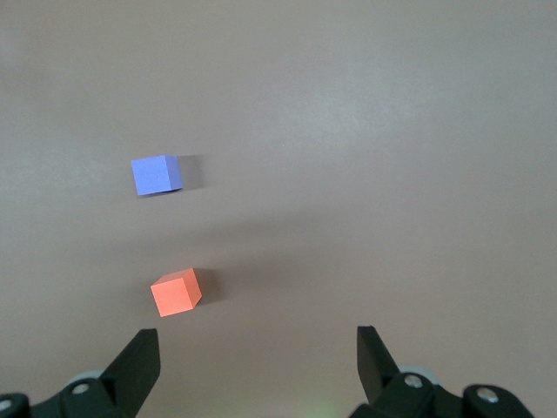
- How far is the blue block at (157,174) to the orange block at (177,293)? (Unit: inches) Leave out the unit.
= 8.3
